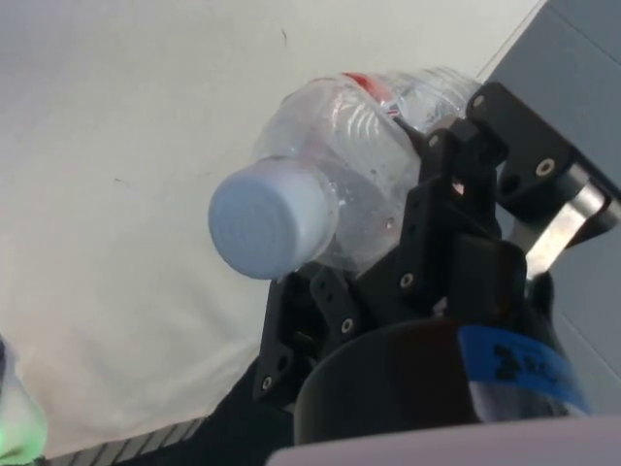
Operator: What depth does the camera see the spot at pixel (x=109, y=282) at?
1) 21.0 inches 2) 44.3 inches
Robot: 1
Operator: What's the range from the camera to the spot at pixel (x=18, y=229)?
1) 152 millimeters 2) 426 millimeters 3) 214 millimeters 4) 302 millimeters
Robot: 2
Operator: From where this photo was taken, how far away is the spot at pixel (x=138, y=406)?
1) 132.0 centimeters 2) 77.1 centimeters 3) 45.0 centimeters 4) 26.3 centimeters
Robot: 2
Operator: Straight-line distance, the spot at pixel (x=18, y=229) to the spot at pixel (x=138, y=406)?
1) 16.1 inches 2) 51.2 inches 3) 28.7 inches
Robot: 1
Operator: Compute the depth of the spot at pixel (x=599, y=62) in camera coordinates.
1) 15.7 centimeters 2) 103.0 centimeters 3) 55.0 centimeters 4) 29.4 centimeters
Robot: 2
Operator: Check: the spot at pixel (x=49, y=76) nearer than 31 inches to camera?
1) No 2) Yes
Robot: 2
